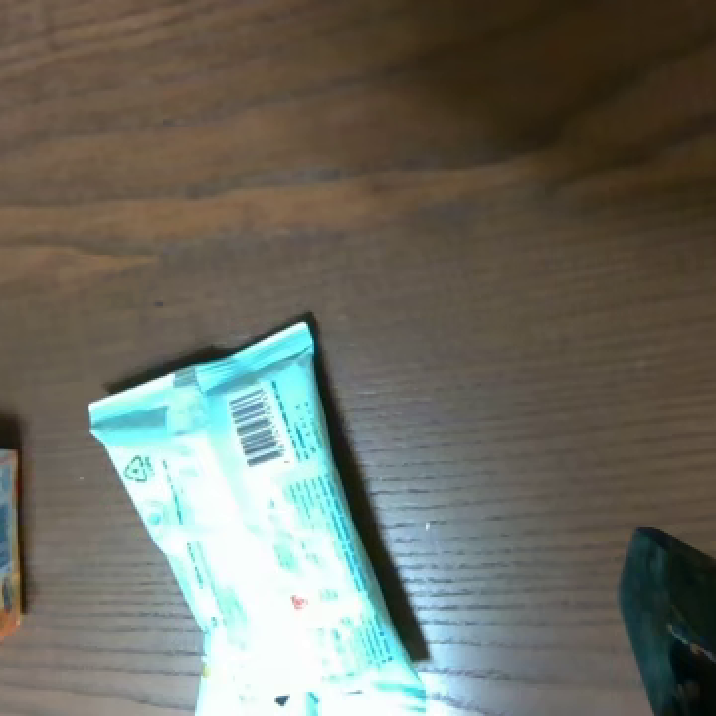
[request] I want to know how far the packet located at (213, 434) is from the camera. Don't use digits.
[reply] twenty-one centimetres
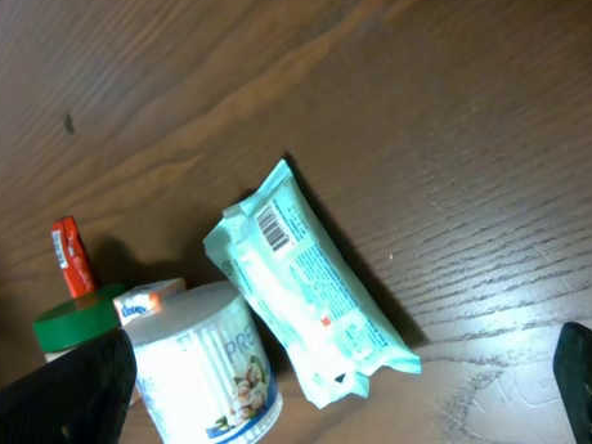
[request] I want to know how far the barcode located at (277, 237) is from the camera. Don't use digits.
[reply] twenty-three centimetres
